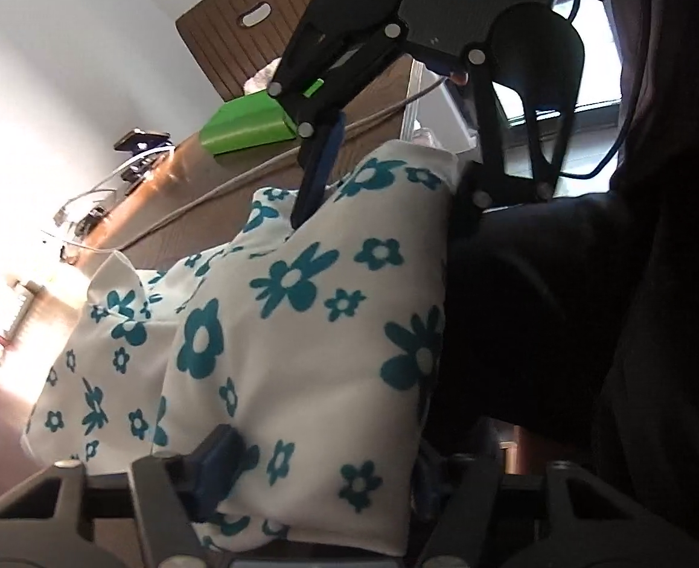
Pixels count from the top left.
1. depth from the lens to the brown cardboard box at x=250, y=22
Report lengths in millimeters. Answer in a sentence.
In this image, the depth of the brown cardboard box at x=250, y=22 is roughly 867 millimetres.
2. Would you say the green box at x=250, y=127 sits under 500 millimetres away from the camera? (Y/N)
Y
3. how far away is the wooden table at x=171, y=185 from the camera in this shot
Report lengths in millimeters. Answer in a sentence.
In camera coordinates, the wooden table at x=171, y=185 has a depth of 508 millimetres.
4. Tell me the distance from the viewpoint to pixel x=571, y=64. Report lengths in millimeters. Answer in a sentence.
The photo places pixel x=571, y=64 at a depth of 148 millimetres.
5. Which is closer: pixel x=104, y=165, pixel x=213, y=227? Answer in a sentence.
From the camera's viewpoint, the closer of pixel x=104, y=165 and pixel x=213, y=227 is pixel x=213, y=227.
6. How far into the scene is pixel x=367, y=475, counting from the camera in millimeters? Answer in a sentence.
From where the picture was taken, pixel x=367, y=475 is about 104 millimetres away.
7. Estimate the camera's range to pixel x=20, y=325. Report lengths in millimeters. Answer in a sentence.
The z-distance from the camera to pixel x=20, y=325 is 615 millimetres.
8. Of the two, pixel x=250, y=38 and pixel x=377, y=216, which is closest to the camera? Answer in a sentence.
When pixel x=250, y=38 and pixel x=377, y=216 are compared by distance to the camera, the closer is pixel x=377, y=216.
